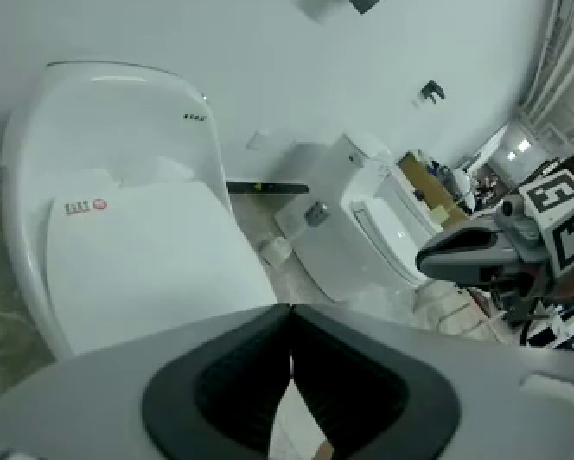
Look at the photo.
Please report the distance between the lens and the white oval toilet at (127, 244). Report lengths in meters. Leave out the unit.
0.375
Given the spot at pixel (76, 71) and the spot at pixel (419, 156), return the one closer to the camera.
spot at pixel (76, 71)
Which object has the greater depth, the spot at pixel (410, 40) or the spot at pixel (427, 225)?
spot at pixel (427, 225)
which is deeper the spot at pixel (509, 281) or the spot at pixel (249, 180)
spot at pixel (249, 180)
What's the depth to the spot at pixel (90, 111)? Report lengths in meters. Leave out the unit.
0.315
